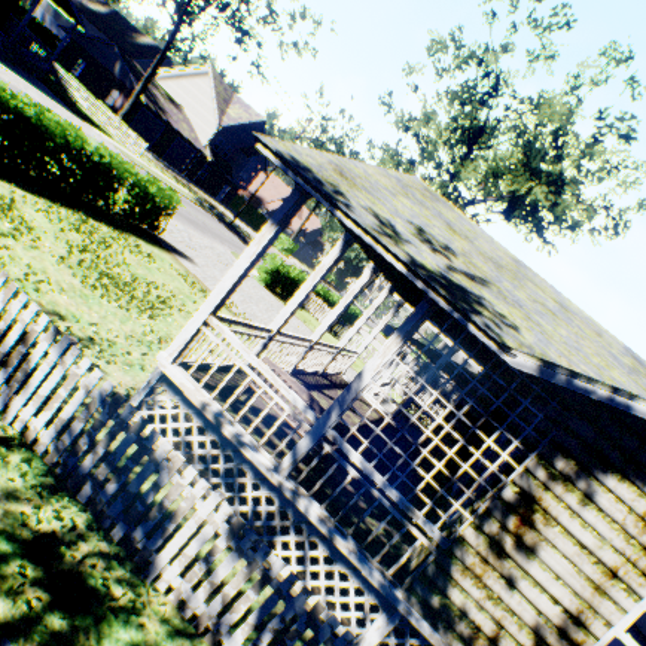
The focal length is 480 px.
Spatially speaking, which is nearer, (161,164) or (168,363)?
(168,363)

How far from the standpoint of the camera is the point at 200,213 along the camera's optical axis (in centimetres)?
3834

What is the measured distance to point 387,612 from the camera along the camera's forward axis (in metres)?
6.08

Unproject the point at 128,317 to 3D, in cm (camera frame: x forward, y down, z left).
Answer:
(1117, -3, 424)

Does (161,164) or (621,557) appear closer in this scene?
(621,557)

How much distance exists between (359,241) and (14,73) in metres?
30.6

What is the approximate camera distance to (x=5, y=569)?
4.28 metres

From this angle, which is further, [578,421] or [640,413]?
[578,421]

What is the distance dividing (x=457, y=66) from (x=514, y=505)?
24.1 metres

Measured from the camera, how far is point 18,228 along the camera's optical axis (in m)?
11.2

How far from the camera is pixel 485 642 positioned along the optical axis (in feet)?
18.5

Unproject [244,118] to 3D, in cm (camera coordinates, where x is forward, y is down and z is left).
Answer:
(6038, -2350, 869)

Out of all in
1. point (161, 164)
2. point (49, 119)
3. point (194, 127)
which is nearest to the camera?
point (49, 119)

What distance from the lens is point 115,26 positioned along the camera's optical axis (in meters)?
86.3

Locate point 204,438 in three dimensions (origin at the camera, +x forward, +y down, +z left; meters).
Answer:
(7.32, 1.79, 1.77)

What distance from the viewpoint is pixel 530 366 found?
5456mm

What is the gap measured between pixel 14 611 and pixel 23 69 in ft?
131

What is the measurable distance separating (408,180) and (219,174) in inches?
2198

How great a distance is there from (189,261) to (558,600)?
61.0 feet

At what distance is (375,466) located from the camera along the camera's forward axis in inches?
419

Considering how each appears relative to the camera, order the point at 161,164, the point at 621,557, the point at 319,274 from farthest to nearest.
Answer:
the point at 161,164, the point at 319,274, the point at 621,557

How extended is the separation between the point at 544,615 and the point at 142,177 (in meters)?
17.4

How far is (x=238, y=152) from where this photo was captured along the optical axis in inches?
2474
